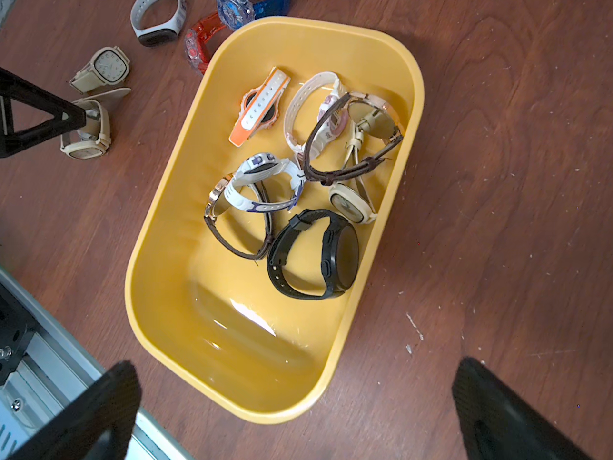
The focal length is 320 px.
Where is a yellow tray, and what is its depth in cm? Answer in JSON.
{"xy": [252, 343], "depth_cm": 25.9}
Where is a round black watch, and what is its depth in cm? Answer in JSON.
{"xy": [340, 238], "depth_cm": 22.2}
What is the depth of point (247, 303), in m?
0.27
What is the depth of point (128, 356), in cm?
29.5
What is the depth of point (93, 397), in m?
0.07
